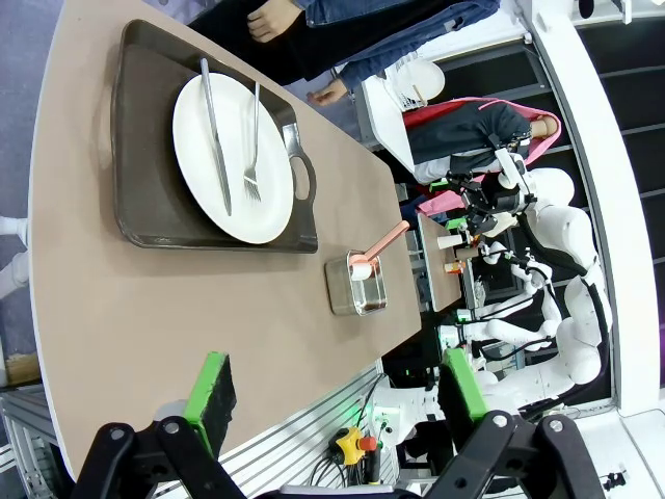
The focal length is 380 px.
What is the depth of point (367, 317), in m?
0.856
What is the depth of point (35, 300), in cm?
24.3
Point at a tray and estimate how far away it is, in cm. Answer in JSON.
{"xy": [158, 212], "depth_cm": 38.5}
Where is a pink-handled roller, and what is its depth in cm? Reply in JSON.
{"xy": [358, 259], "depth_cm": 73.4}
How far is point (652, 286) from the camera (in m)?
3.393
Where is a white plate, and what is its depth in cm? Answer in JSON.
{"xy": [421, 73], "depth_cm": 178.9}
